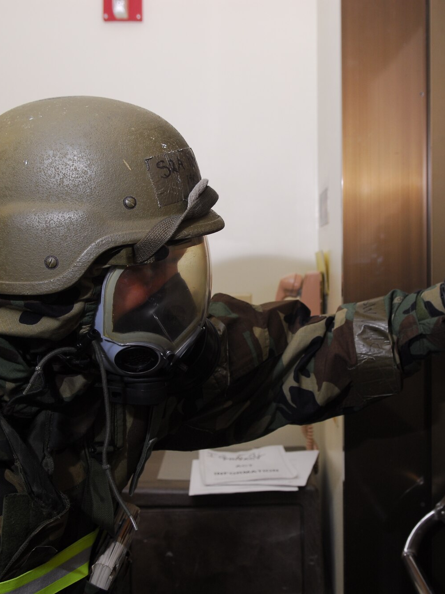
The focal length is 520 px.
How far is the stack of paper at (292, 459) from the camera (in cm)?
125.0
